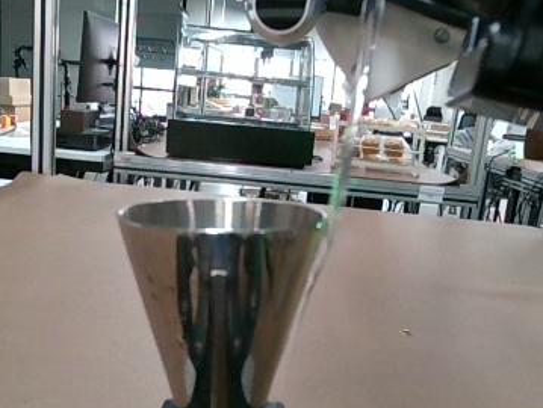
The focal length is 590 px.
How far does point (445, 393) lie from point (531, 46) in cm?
37.3

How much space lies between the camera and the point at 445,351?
1.854 ft

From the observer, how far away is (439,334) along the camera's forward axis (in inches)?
23.79

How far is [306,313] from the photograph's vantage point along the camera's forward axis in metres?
0.63

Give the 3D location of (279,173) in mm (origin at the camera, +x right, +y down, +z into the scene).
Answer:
(23, -97, 1876)

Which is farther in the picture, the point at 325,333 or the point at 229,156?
the point at 229,156

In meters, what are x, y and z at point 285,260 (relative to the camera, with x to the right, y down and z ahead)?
(0.003, 0.011, 0.110)

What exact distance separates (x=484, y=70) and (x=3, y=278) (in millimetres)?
592

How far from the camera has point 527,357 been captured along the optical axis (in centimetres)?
56.9

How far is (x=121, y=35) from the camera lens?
1815 mm

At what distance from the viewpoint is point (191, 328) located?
0.364ft

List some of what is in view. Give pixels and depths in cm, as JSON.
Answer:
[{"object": "thin stream", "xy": [353, 123], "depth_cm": 27.8}, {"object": "jigger", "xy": [223, 304], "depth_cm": 10.8}]

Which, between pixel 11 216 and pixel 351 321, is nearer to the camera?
pixel 351 321

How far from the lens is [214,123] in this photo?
188.2 cm

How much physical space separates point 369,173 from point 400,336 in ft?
4.74

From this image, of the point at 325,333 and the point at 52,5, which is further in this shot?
the point at 52,5

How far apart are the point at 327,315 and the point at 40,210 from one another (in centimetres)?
57.3

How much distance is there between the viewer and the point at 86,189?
1201 mm
